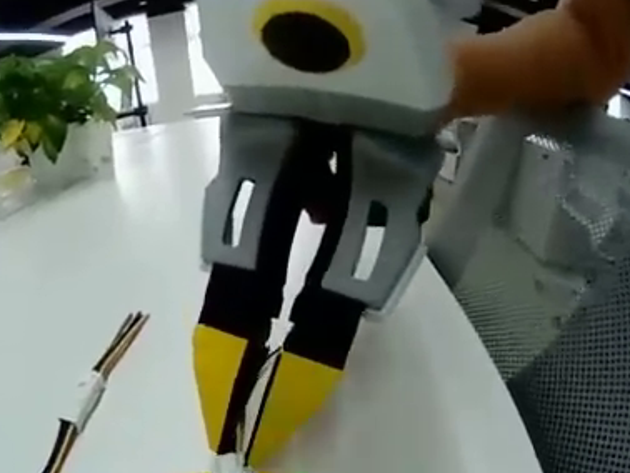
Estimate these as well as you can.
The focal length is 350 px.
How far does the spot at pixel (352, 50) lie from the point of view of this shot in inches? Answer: It's 3.5 inches away.
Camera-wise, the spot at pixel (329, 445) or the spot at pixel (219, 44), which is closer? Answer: The closer one is the spot at pixel (219, 44).
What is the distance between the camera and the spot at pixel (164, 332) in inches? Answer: The spot at pixel (164, 332) sits about 7.7 inches away.
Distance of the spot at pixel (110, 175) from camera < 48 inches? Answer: Yes.
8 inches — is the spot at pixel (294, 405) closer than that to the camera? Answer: Yes.
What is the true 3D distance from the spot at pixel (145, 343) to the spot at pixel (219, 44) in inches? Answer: Roughly 6.6 inches in a straight line.
